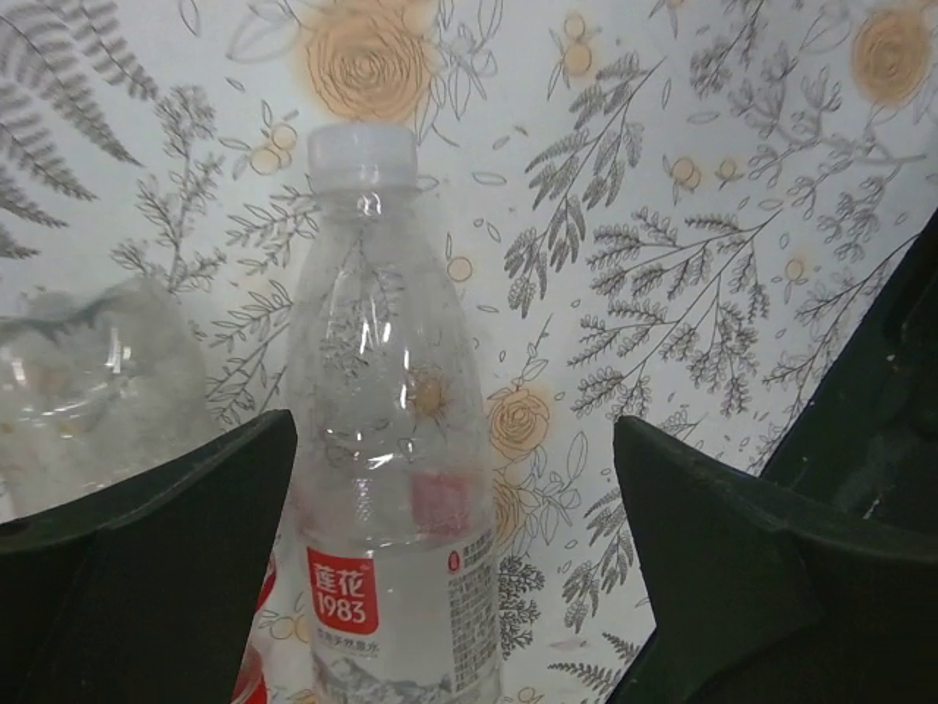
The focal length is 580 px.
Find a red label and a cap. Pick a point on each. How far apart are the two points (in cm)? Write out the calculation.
Red label: at (343, 580), depth ≈ 16.4 cm
Cap: at (353, 154), depth ≈ 19.8 cm
Difference across the image ≈ 13.4 cm
Depth difference = 19.8 - 16.4 = 3.4 cm
Distance = √(difference across the image² + depth difference²) = √(13.4² + 3.4²) = 13.8 cm
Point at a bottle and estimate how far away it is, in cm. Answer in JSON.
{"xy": [392, 490], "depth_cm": 16.6}
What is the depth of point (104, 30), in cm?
17.7
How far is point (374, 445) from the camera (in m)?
0.168
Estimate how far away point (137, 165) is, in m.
0.185
